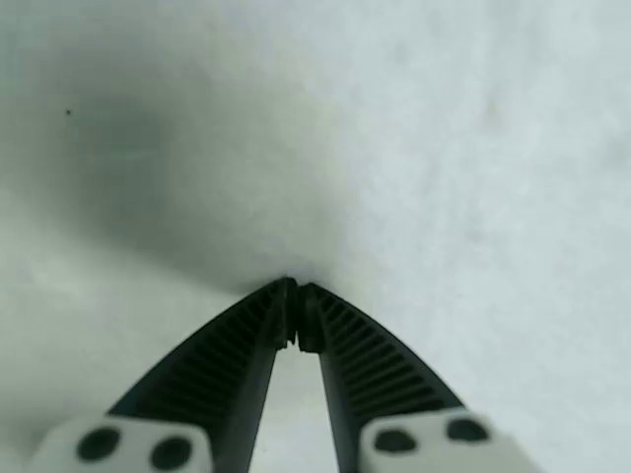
Measured from the camera, the point at column 59, row 399 is 178 mm away.
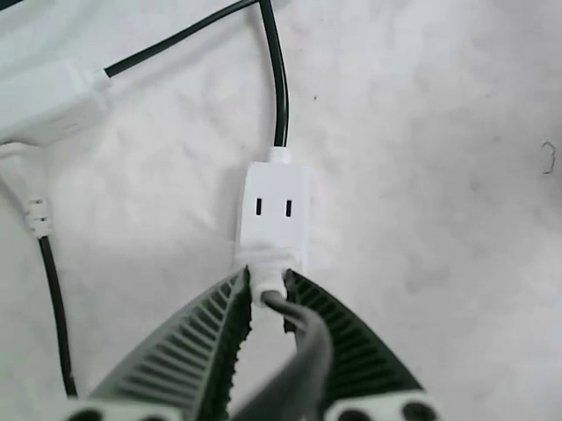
Measured from the camera, the small white two-prong plug at pixel column 265, row 282 is 123 mm away.
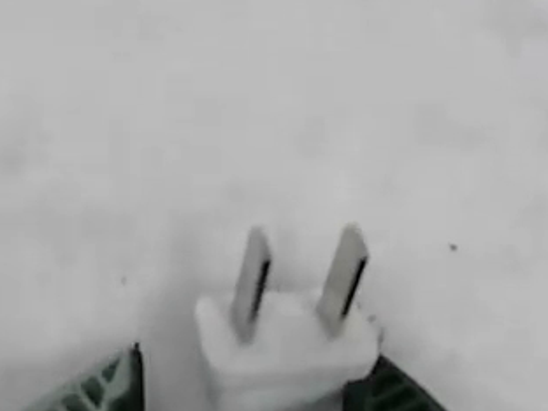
Measured from the camera, the white two-prong plug at pixel column 287, row 355 is 110 mm away.
